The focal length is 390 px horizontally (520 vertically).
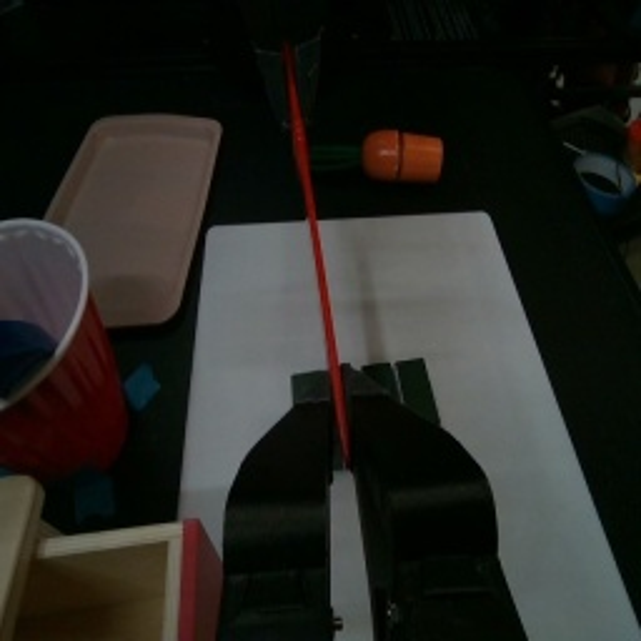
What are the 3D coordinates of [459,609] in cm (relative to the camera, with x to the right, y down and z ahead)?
(2.4, 3.6, 6.5)

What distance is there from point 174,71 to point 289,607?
0.51 m

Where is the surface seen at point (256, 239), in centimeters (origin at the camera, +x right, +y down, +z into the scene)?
(-5.5, -5.7, 33.3)

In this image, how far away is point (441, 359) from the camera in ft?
0.92

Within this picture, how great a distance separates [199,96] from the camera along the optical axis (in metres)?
0.44

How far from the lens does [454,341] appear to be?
0.28 metres

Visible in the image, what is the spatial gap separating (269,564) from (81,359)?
0.18m

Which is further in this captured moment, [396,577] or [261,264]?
[261,264]

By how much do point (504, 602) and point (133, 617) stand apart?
207 mm

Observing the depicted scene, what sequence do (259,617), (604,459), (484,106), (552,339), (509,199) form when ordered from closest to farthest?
1. (259,617)
2. (604,459)
3. (552,339)
4. (509,199)
5. (484,106)

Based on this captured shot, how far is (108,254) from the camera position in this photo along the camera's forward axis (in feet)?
1.07

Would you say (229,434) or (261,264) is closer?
(229,434)

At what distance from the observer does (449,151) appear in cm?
39.2

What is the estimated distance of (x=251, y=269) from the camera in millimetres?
317

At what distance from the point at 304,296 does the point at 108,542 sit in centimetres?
18.3

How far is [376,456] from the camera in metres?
0.08

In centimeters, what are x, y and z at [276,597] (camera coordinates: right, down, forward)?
(-0.8, 3.6, 6.8)

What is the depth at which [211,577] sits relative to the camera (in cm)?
17.0

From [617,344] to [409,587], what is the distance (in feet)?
0.98

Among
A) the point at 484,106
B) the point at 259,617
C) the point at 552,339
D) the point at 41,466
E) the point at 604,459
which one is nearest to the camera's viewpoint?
the point at 259,617

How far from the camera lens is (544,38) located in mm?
483

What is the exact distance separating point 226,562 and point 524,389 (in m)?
0.25

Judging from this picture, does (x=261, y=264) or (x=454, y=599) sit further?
(x=261, y=264)
